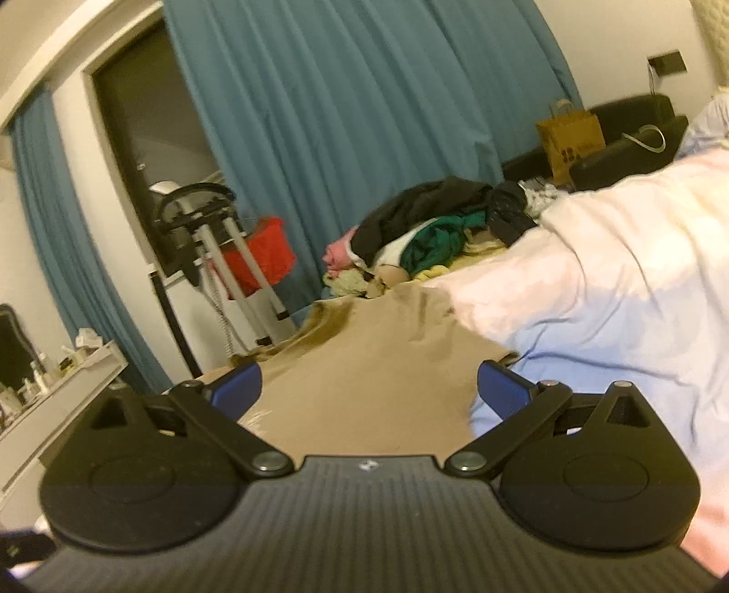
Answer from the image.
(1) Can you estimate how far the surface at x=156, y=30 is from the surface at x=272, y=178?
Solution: Best guess: 1.28 meters.
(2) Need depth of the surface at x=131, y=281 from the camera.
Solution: I'd say 1.50 meters.
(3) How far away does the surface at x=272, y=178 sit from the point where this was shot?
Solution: It's about 1.34 meters away.
